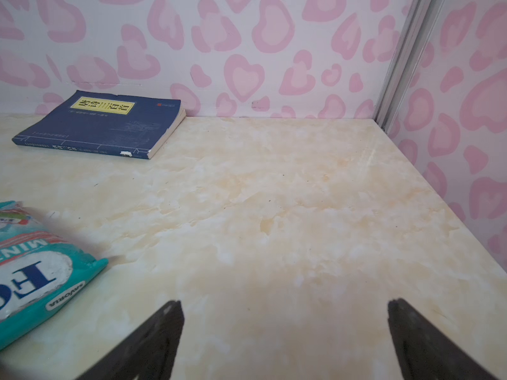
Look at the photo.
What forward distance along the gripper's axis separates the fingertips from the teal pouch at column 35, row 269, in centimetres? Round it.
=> approx. 5cm
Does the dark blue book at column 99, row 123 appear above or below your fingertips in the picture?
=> above
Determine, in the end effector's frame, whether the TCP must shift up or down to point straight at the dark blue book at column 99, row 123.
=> up
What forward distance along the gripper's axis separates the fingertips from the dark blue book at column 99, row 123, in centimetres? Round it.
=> approx. 28cm
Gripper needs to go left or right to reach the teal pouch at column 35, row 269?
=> left
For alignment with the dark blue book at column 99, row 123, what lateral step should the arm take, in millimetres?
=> left 279mm
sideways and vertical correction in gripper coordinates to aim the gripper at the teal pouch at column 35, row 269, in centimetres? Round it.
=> left 18cm and down 3cm
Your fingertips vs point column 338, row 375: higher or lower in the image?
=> higher
